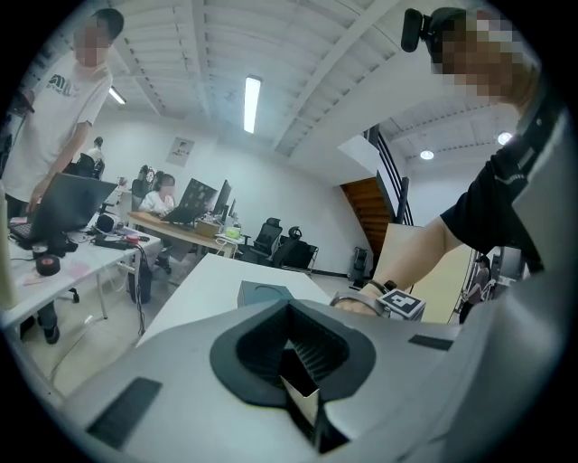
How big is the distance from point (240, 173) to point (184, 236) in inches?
110.29

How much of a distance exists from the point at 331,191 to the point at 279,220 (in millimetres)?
2449

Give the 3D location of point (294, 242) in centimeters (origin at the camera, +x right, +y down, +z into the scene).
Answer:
(6.1, 22.1, 226.2)

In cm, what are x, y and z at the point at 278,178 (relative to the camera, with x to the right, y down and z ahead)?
(-37.1, -150.2, 386.5)

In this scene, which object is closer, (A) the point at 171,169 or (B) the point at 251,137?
(A) the point at 171,169

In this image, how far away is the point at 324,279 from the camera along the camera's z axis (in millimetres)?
4269

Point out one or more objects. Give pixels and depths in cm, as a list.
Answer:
- poster (181,149): 260.2 cm

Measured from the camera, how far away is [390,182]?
3.553 m

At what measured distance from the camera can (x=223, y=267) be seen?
711mm

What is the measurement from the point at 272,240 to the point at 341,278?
3344 mm

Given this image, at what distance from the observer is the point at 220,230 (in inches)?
61.69

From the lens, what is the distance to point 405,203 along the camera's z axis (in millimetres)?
3673

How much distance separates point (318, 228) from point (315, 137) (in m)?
2.804

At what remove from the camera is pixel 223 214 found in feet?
5.978

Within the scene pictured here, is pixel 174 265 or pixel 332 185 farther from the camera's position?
pixel 332 185

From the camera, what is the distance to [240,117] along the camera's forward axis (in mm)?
2765

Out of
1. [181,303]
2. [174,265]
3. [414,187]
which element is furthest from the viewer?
[414,187]

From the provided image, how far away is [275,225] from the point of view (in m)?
3.367
